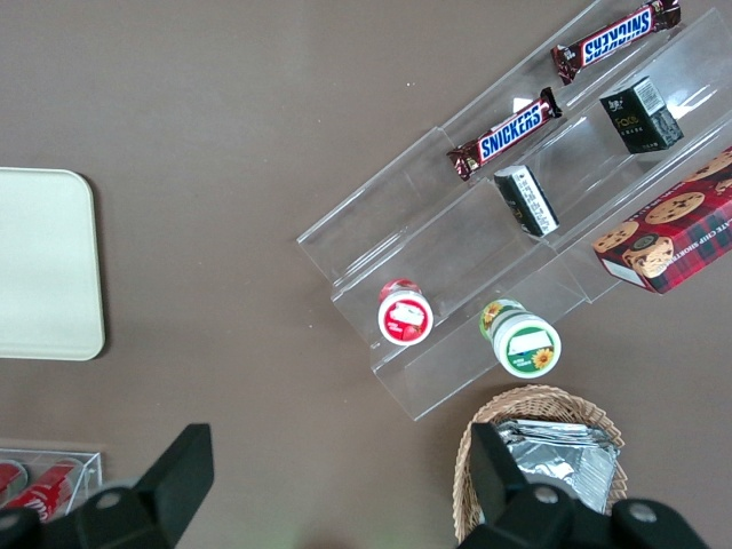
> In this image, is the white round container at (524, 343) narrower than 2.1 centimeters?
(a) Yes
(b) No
b
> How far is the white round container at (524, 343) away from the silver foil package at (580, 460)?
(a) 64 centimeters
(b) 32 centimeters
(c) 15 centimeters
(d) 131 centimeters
b
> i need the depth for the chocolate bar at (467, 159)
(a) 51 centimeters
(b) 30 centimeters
a
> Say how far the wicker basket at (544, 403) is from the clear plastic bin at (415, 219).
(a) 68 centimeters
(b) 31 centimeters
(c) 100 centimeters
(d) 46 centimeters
b
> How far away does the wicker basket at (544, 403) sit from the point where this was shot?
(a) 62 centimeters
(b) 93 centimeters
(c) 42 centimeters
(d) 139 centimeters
a
